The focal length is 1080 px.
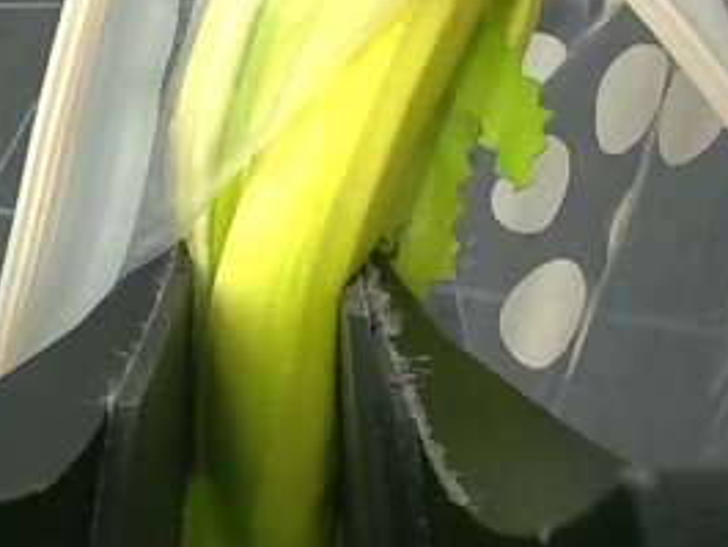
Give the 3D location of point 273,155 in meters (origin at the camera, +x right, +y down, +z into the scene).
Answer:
(-0.011, -0.014, 0.123)

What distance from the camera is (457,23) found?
12.3cm

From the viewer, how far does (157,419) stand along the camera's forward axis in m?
0.104

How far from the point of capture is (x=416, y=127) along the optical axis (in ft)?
0.408

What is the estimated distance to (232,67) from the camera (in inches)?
5.03

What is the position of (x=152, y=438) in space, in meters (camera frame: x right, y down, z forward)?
(-0.020, 0.015, 0.100)

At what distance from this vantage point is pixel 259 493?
123mm

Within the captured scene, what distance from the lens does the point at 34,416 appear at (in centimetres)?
8.7

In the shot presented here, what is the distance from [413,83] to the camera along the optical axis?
0.400ft

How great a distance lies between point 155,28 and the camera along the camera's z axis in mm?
146

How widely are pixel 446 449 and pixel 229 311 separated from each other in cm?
4.6

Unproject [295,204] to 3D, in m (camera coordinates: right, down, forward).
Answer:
(-0.008, -0.008, 0.120)

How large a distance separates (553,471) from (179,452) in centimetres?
6.0

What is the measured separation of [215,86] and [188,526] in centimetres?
5.2

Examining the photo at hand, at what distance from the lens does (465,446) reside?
0.083 m
